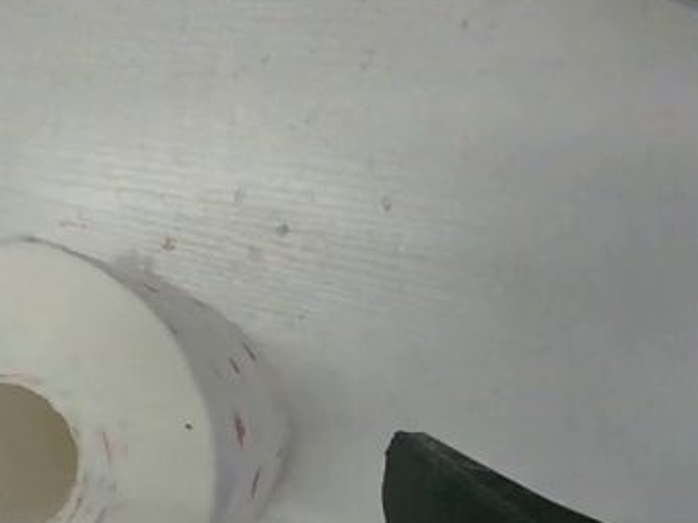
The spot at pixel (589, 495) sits 31.7 centimetres from the camera.
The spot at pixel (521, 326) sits 32.5 centimetres from the camera.
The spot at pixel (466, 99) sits 33.6 centimetres from the camera.
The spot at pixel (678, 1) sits 33.4 centimetres from the camera.
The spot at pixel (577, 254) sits 32.7 centimetres from the camera.
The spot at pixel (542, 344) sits 32.4 centimetres from the camera.
